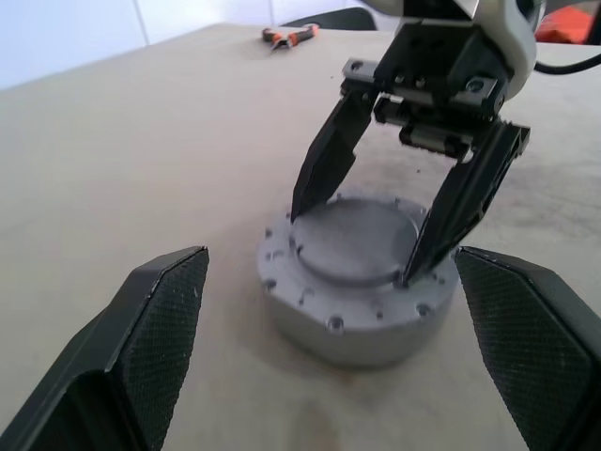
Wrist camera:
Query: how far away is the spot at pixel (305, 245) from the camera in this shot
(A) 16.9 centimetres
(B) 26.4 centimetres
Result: A
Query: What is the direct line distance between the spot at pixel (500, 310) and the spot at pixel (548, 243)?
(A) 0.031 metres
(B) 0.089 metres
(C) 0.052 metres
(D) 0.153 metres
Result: D
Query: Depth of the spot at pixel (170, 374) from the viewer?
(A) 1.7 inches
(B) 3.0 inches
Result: B
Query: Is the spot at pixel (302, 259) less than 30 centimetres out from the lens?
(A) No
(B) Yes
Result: B
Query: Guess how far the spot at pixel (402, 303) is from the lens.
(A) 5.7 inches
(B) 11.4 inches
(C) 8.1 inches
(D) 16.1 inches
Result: A
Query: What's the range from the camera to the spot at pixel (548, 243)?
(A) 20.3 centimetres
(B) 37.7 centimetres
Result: A
